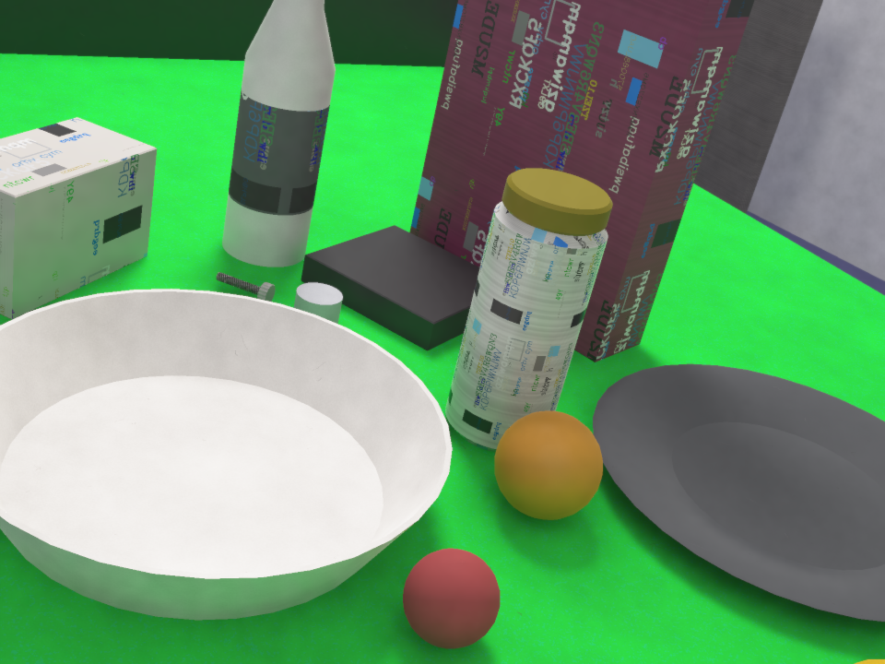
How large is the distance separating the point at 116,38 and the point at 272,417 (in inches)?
25.33

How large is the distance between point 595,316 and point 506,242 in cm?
18.5

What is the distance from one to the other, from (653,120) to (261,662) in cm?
40.3

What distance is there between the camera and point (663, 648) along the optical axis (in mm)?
521

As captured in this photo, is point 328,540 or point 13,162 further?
point 13,162

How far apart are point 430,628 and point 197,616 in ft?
0.32

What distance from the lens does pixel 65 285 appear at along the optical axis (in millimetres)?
687

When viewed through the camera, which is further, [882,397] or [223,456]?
[882,397]

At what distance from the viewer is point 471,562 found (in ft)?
1.58

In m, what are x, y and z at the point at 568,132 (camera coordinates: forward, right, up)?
(0.730, 0.082, 0.131)

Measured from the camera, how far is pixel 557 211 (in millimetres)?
563

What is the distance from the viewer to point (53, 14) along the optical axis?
1065 millimetres

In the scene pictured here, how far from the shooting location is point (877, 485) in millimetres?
684

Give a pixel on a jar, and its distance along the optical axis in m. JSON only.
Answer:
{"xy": [527, 302], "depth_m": 0.585}

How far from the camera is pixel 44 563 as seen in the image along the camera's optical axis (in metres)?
0.46

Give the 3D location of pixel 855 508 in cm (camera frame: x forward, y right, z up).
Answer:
(65.6, 24.3, -10.4)

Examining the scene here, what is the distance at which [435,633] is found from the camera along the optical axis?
1.550 feet

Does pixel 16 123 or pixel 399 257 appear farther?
pixel 16 123
